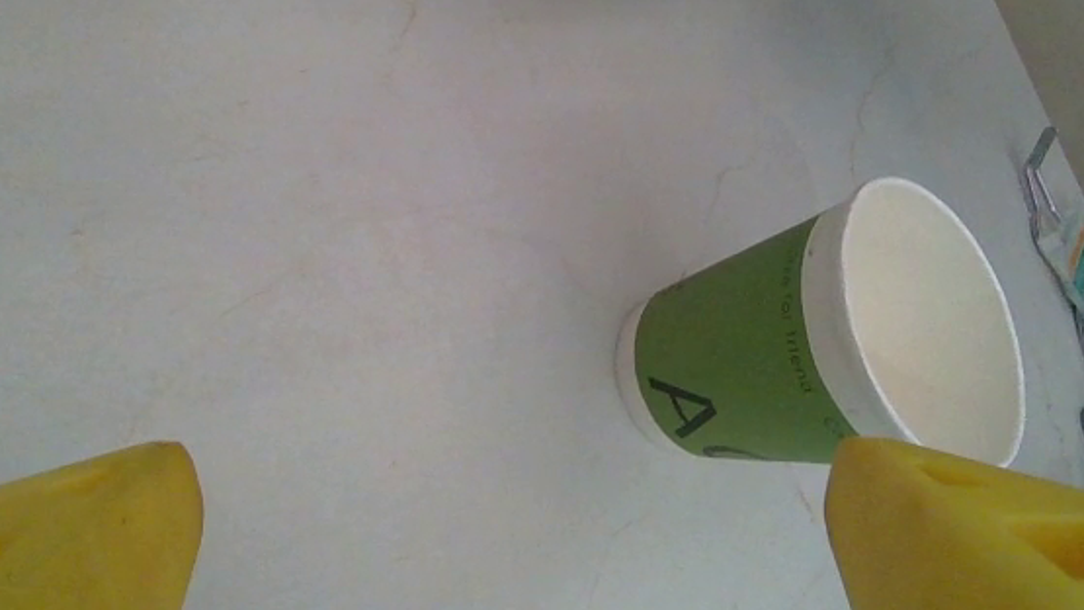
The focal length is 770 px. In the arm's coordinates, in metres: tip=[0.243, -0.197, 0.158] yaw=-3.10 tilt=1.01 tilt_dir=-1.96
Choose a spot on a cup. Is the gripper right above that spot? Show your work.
Cup: at (792, 352)
Going straight down, the gripper lands at: (218, 516)
Gap right in the image ≈ 0.130 m
Gap up in the image ≈ 0.041 m
Image right, in the arm's axes = (cos(yaw), sin(yaw)) = (cos(-3.10), sin(-3.10)) = (-0.999, -0.042)
Image up, in the arm's axes = (-sin(yaw), cos(yaw)) = (0.042, -0.999)
Move = gap right × image right + gap up × image up = 0.130 × (-0.999, -0.042) + 0.041 × (0.042, -0.999) = (-0.128, -0.046) m
Target = tip + move = (0.243, -0.197) + (-0.128, -0.046) = (0.115, -0.243) m
Distance to move = √((-0.128)² + (-0.046)²) = 0.136 m
Lined up (within 0.02 m)? 0.136 ≥ 0.02, so no
